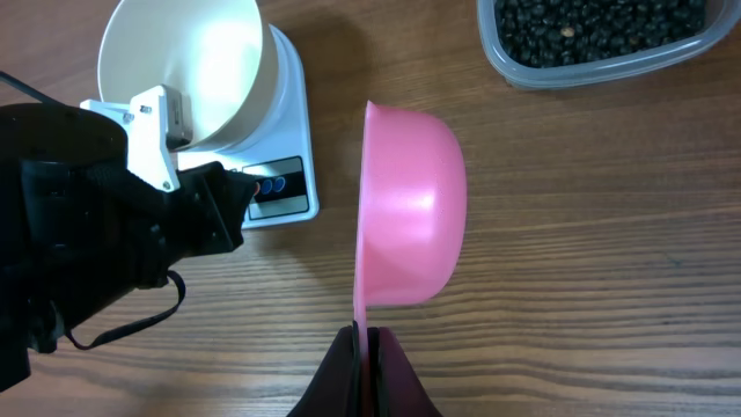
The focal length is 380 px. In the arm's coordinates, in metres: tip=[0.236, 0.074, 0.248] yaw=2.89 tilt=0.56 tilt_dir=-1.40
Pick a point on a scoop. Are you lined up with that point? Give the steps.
Scoop: at (412, 172)
Going straight down, the gripper lands at: (438, 266)
Error right in the picture ≈ 0.013 m (as if seen from straight overhead; perspective puts the point's pixel left of the landing spot)
Error up in the picture ≈ 0.043 m
Picture right, in the arm's axes = (cos(yaw), sin(yaw)) = (cos(2.89), sin(2.89)) = (-0.969, 0.249)
Picture up, in the arm's axes = (-sin(yaw), cos(yaw)) = (-0.249, -0.969)
Move = error right × picture right + error up × picture up = 0.013 × (-0.969, 0.249) + 0.043 × (-0.249, -0.969) = (-0.023, -0.038) m
Target = tip + move = (0.236, 0.074) + (-0.023, -0.038) = (0.213, 0.036) m
Length of the move = √((-0.023)² + (-0.038)²) = 0.044 m
Lined up (within 0.02 m)? 0.044 ≥ 0.02, so no
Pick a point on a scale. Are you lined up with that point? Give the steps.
Scale: at (269, 154)
Going straight down, the gripper lands at: (438, 266)
Error right in the picture ≈ -0.164 m
Error up in the picture ≈ 0.108 m
Picture right, in the arm's axes = (cos(yaw), sin(yaw)) = (cos(2.89), sin(2.89)) = (-0.969, 0.249)
Picture up, in the arm's axes = (-sin(yaw), cos(yaw)) = (-0.249, -0.969)
Move = error right × picture right + error up × picture up = -0.164 × (-0.969, 0.249) + 0.108 × (-0.249, -0.969) = (0.132, -0.145) m
Target = tip + move = (0.236, 0.074) + (0.132, -0.145) = (0.368, -0.071) m
Length of the move = √(0.132² + (-0.145)²) = 0.196 m
Lined up (within 0.02 m)? 0.196 ≥ 0.02, so no
